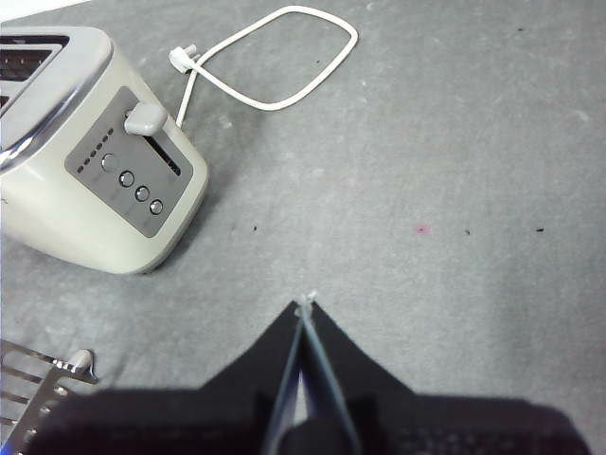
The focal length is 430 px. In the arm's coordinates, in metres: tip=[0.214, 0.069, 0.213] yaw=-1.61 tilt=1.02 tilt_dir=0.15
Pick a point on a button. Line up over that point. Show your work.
Button: pixel (110, 162)
Going straight down, the gripper lands at: (395, 431)
Gap right in the picture ≈ -0.183 m
Gap up in the picture ≈ 0.177 m
Picture right, in the arm's axes = (cos(yaw), sin(yaw)) = (cos(-1.61), sin(-1.61)) = (-0.039, -0.999)
Picture up, in the arm's axes = (-sin(yaw), cos(yaw)) = (0.999, -0.039)
Move = gap right × picture right + gap up × picture up = -0.183 × (-0.039, -0.999) + 0.177 × (0.999, -0.039) = (0.184, 0.176) m
New position = tip + move = (0.214, 0.069) + (0.184, 0.176) = (0.398, 0.245) m
Length of the move = √(0.184² + 0.176²) = 0.255 m
Lined up before moving (within 0.02 m)? 0.255 ≥ 0.02, so no
